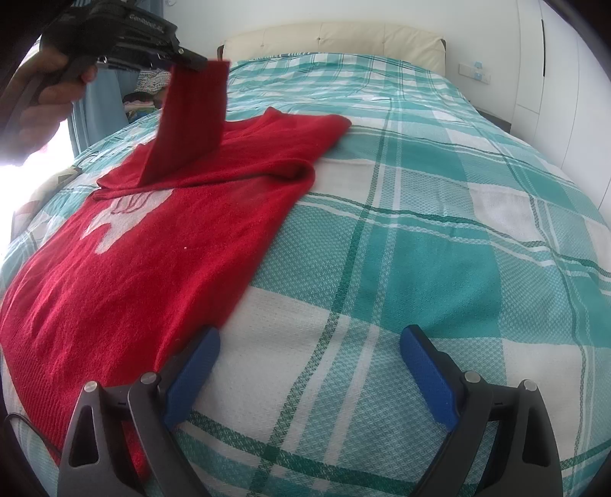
Please compute the straight-line distance between the sleeve at (191,119) and the checked bedcover at (420,249).
(1) 0.470 m
(2) 0.248 m
2
Estimate the camera's range to the sleeve at (191,119).
(1) 0.137 m
(2) 0.271 m
(3) 0.192 m
(4) 0.097 m
3
I need the actual distance from the red sweater at (153,245) to the point at (184,144), not the on-screen one.
(1) 0.083 m
(2) 0.140 m
(3) 0.050 m
(4) 0.235 m
2
What's the depth to the checked bedcover at (420,249)?
(1) 0.136 m
(2) 0.087 m
1
The point at (292,247) from the point at (312,436), distance?
(1) 0.100 m
(2) 0.441 m
(3) 0.925 m
(4) 0.210 m
1
What's the z-distance of the red sweater at (153,245) from the camera?
(1) 0.283 m
(2) 0.136 m
2
distance camera the point at (204,142)
(1) 0.705 m
(2) 0.395 m
(3) 0.124 m
(4) 0.221 m
4
